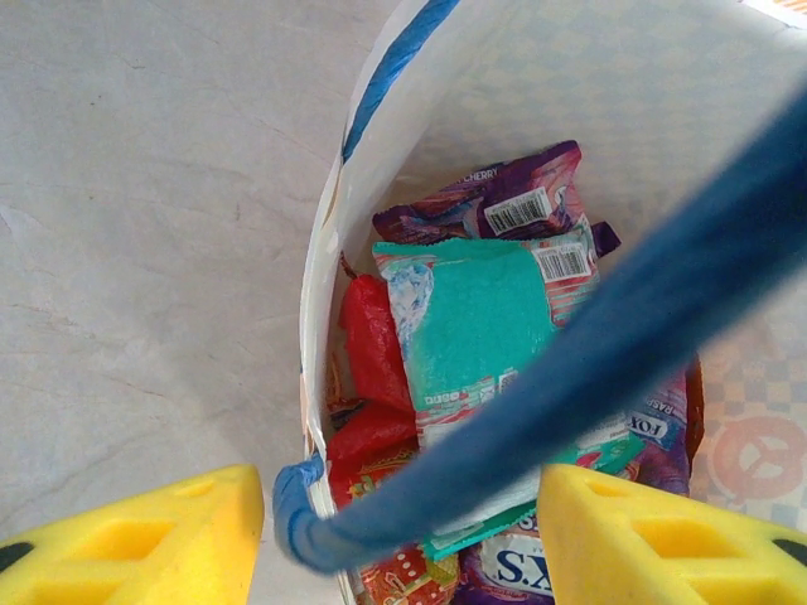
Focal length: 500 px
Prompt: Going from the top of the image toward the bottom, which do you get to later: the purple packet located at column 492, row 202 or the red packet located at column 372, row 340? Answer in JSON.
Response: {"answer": "the red packet"}

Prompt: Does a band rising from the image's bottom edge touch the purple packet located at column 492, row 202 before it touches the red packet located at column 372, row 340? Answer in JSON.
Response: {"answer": "no"}

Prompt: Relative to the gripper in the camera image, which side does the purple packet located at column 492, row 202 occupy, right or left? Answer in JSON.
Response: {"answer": "right"}

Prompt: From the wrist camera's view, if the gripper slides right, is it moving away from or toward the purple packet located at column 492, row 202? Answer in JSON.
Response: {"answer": "toward"}

